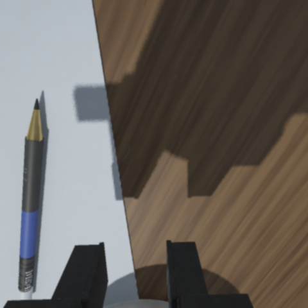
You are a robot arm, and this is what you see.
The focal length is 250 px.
Please report the left/right offset of the pen from the gripper. Answer in cm.

Left 5.7 cm

Along the gripper's axis, how far is the pen ahead of the jaws, in cm?

Around 2.4 cm

